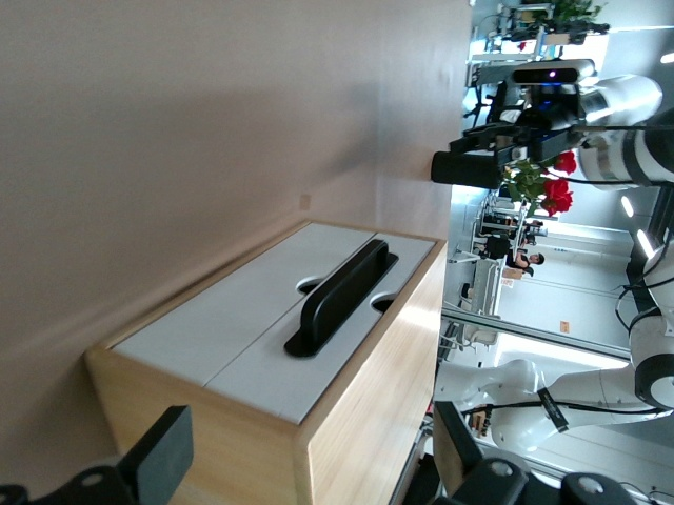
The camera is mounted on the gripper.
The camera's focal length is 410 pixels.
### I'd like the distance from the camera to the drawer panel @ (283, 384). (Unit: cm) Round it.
About 28 cm.

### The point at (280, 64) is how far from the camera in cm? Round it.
About 48 cm from the camera.

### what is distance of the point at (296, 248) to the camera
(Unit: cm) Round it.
Its depth is about 50 cm.

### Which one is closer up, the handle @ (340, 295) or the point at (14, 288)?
The point at (14, 288) is nearer the lens.

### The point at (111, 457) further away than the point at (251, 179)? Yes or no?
No

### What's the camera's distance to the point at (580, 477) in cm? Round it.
10 cm from the camera.

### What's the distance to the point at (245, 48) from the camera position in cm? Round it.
Roughly 42 cm from the viewpoint.

